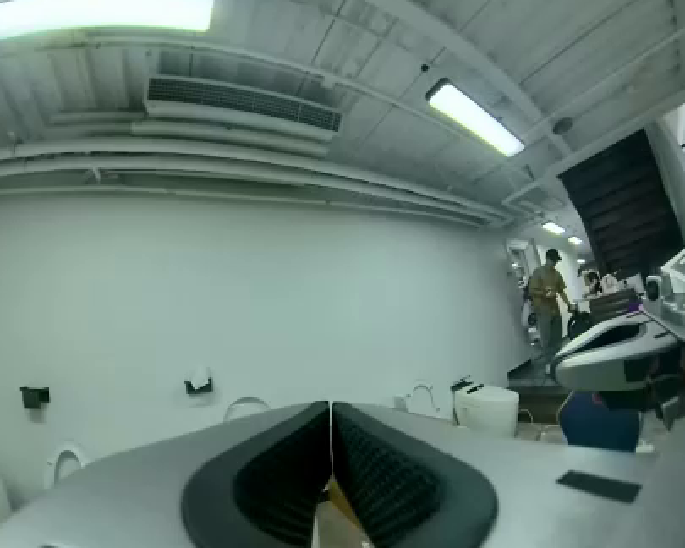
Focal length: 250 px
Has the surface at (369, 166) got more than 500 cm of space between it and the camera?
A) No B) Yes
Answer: A)
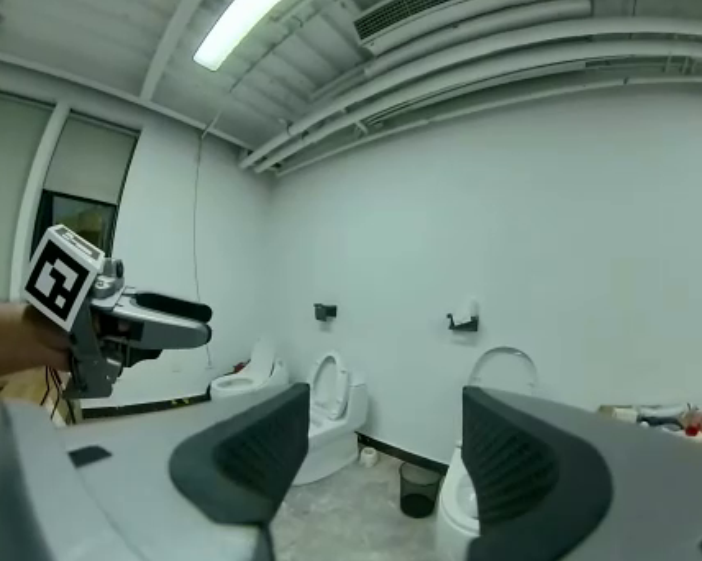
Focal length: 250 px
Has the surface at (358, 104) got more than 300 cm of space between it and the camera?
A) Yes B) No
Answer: B)
